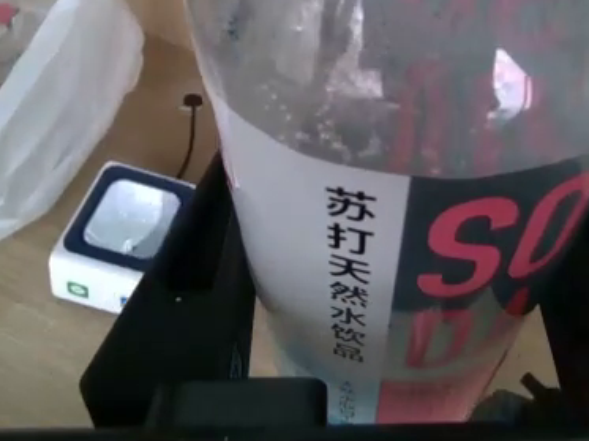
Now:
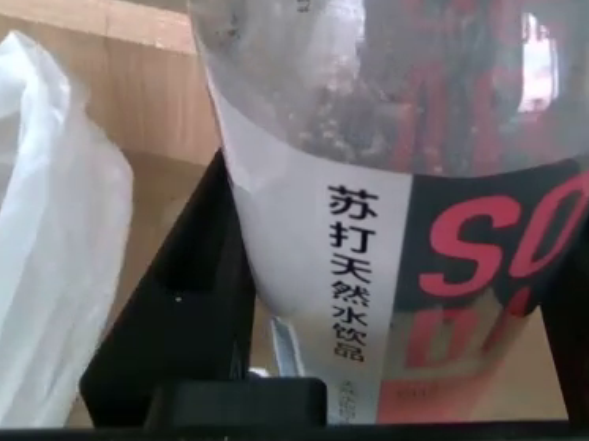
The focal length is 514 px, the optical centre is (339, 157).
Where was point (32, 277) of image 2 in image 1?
[52, 89]
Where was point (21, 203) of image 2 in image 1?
[53, 34]
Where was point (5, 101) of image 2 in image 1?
out of view
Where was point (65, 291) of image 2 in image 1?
[77, 113]
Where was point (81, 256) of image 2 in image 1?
[95, 94]
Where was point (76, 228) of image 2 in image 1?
[95, 71]
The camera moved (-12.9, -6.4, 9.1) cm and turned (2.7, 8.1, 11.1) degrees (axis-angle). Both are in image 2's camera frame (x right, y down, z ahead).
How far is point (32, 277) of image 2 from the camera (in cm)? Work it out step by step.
Match in image 1: (52, 89)
Lens distortion: small
Corrected for the turn = (52, 89) rotated by (-2.7, -8.1, -11.1) degrees = (-57, 177)
Disparity in y = 177 - 277 = -100 px
Pixels from centre = 177 - 157 = 20 px
Depth = (focal length * move down - pixels from centre * move ahead) / disparity = (514 * (-6.4) - 20 * 9.1) / (-100) = (-3289.6 - 182) / (-100) = -3471.6 / (-100) = 34.7 cm
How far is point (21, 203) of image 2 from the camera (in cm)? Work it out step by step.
Match in image 1: (53, 34)
Lens distortion: small
Corrected for the turn = (53, 34) rotated by (-2.7, -8.1, -11.1) degrees = (-66, 118)
Disparity in x = -66 - 21 = -87 px
Pixels from centre = -66 - 339 = -405 px
Depth = (focal length * move right - pixels from centre * move ahead) / disparity = (514 * (-12.9) - (-405) * 9.1) / (-87) = (-6630.6 - (-3685.5)) / (-87) = -2945.1 / (-87) = 33.9 cm
